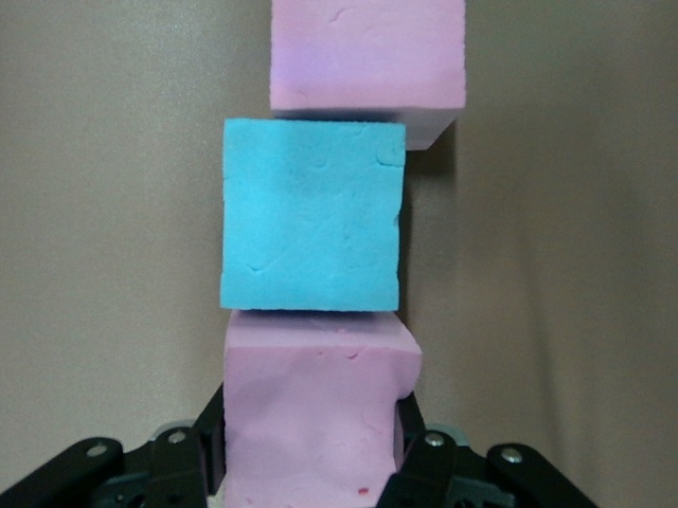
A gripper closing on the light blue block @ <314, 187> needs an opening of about 2.2 inches.
